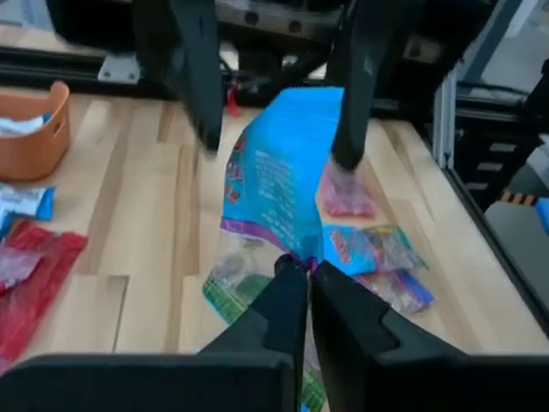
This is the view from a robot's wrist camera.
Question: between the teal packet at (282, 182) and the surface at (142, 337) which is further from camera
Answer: the surface at (142, 337)

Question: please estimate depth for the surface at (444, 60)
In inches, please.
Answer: roughly 7.2 in

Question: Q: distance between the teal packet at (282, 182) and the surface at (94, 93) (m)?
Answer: roughly 0.471 m

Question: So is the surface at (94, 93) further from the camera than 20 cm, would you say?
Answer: yes

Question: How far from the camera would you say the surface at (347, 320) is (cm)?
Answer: roughly 7.0 cm

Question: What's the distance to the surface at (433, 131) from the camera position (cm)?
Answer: roughly 55.2 cm

